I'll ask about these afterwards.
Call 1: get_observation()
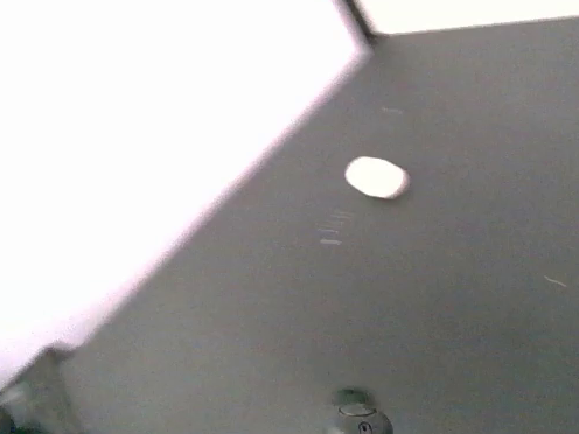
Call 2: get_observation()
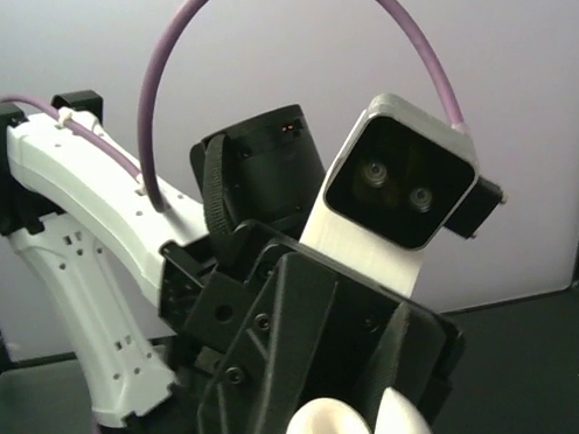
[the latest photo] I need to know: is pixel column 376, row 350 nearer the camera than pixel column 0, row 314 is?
Yes.
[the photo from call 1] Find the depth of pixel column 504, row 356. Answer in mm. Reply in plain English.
Pixel column 504, row 356 sits about 330 mm away.
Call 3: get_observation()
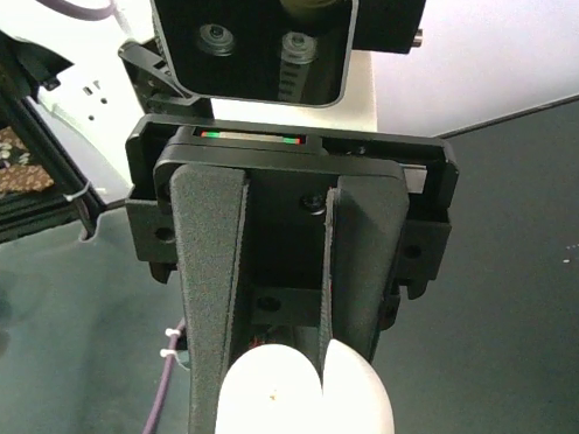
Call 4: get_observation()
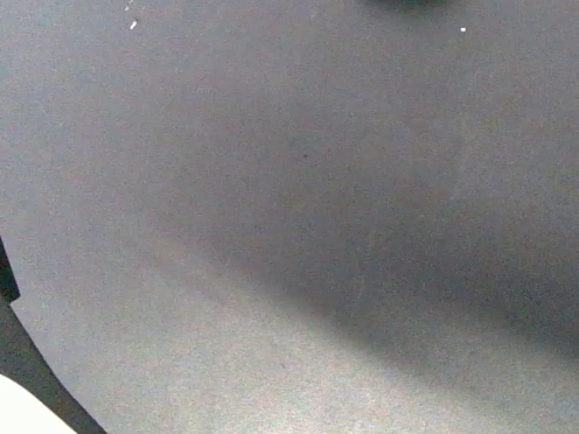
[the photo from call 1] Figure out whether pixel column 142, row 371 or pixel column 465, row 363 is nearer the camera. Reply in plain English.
Pixel column 465, row 363 is closest.
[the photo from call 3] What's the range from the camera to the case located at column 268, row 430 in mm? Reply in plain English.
Somewhere near 114 mm.
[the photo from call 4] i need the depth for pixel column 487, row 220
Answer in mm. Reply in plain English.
Maybe 211 mm.
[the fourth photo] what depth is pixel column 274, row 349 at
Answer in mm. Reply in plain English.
Around 248 mm.
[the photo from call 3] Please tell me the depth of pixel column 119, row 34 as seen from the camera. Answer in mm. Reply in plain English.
Maybe 314 mm.
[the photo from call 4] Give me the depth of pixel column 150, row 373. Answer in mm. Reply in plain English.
The camera is 283 mm from pixel column 150, row 373.
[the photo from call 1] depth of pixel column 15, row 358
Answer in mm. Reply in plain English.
It's roughly 740 mm from the lens.
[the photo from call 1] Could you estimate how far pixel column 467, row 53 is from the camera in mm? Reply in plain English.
Roughly 630 mm from the viewpoint.
